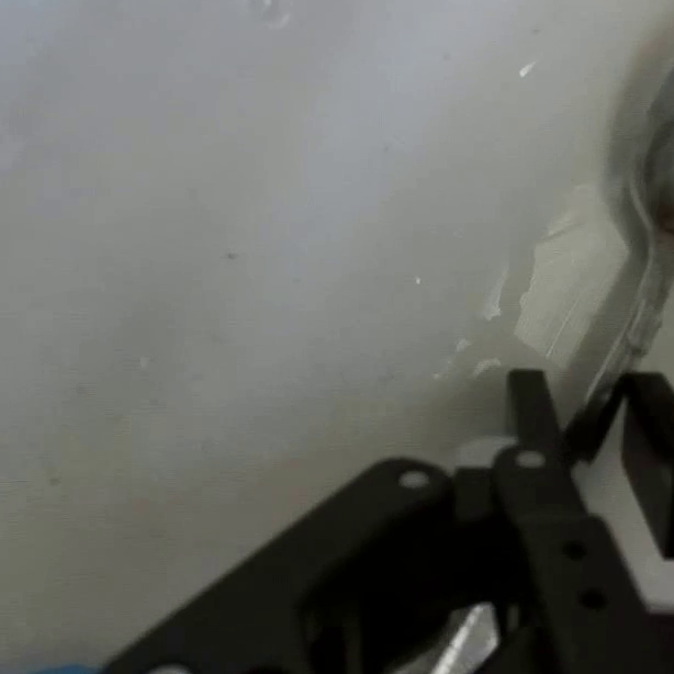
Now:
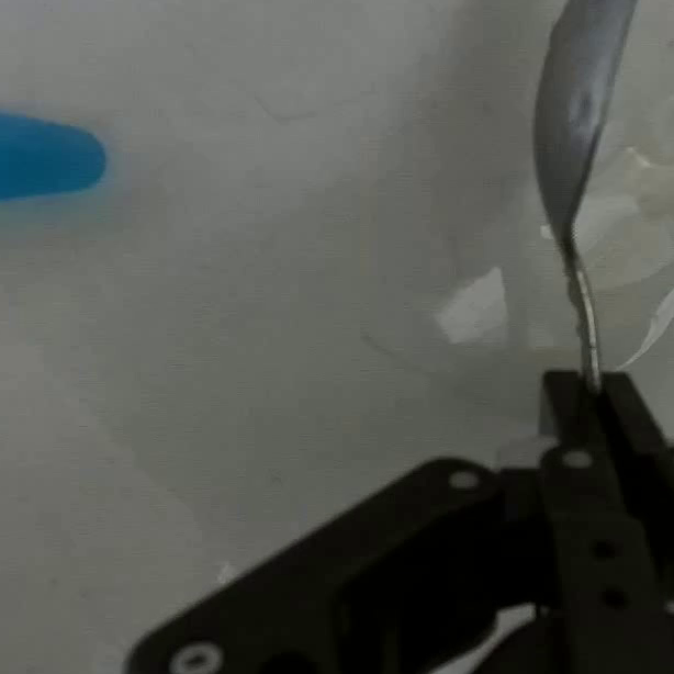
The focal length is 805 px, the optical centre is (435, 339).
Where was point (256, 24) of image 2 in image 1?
[211, 474]
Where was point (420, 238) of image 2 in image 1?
hidden
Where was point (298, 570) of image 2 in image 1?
on the gripper
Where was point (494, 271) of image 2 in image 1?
hidden
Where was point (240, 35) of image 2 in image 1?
[200, 490]
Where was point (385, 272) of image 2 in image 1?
hidden
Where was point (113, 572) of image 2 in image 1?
out of view
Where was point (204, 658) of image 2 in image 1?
on the gripper
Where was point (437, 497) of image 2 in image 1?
on the gripper
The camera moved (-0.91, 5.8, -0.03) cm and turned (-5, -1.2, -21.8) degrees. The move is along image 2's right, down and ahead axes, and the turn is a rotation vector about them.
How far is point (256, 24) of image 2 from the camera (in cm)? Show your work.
In image 1: (211, 474)
Lens distortion: small
With the camera's turn undone = (211, 474) rotated by (5, 1.2, 21.8) degrees = (209, 316)
Disparity in y = 316 - 24 = 292 px
Pixels from centre = 316 - 339 = -23 px
Depth = (focal length × move down - pixels from centre × move ahead) / disparity = (805 × 5.8 - (-23) × (-0.03)) / 292 = (4669 - 0.69) / 292 = 4668.31 / 292 = 16.0 cm
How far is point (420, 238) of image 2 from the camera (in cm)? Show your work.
In image 1: hidden, so can't triangulate
Depth ≈ 17.4 cm
